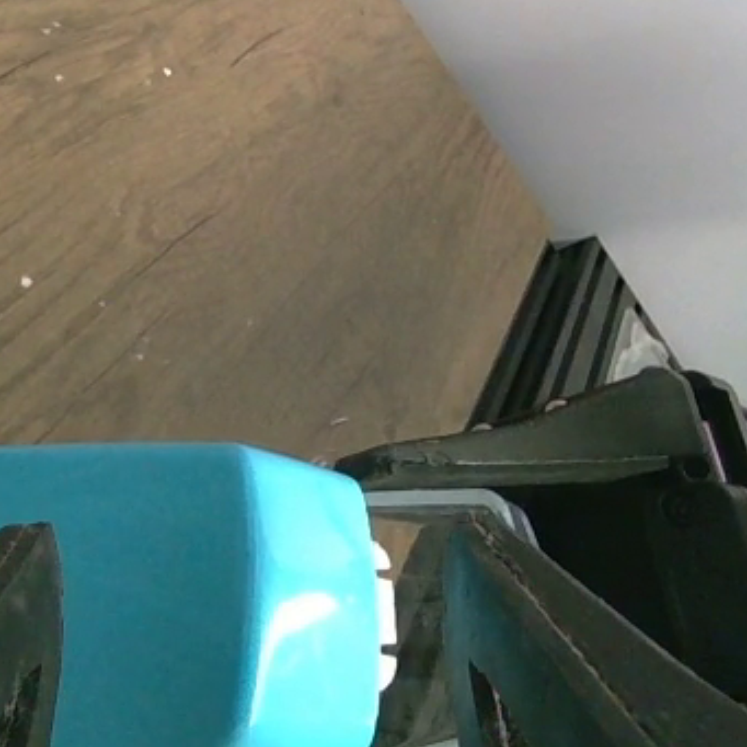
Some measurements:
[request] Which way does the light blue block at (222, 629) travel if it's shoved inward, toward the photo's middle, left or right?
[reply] right
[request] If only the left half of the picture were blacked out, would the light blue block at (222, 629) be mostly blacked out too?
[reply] yes
